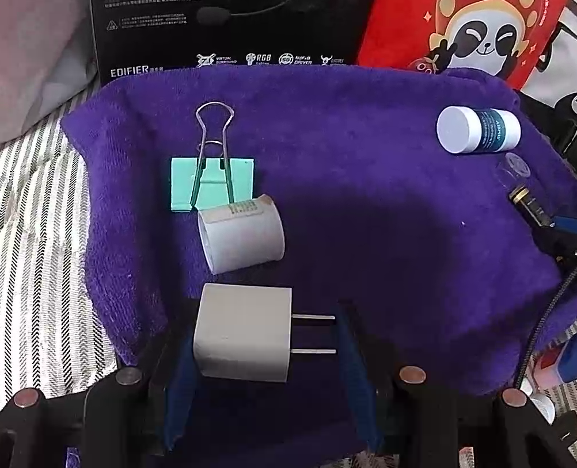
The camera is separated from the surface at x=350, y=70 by 0.223 m.
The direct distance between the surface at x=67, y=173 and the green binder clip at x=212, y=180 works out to 0.095 m.
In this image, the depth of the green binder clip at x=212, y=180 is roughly 0.167 m.
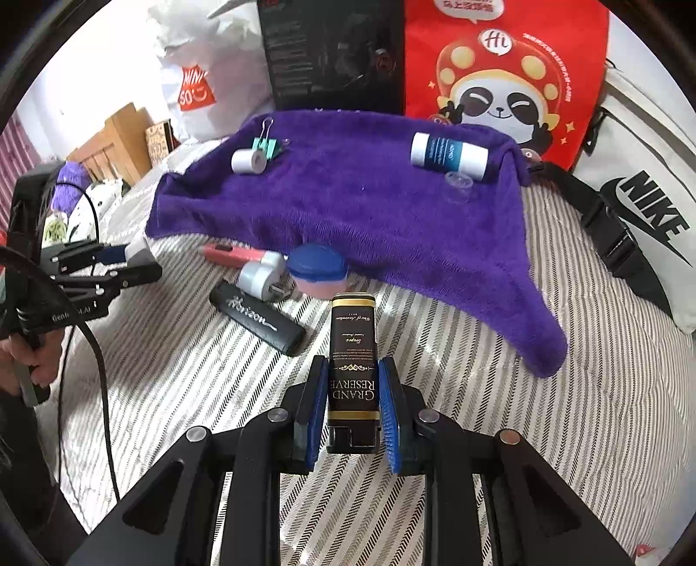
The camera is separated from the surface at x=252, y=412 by 0.138 m.
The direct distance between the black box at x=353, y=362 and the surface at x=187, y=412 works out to 0.119 m.
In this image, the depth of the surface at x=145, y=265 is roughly 0.173 m.
